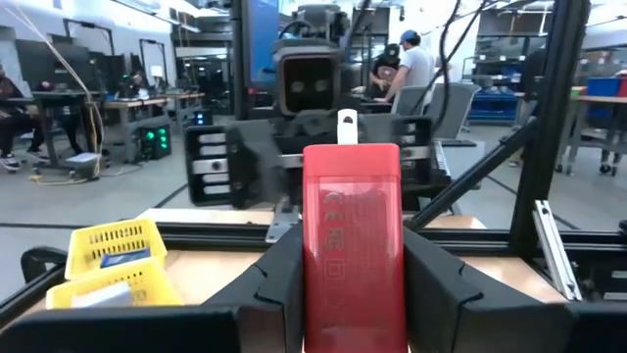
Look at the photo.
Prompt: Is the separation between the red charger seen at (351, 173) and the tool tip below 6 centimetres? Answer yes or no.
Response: Yes

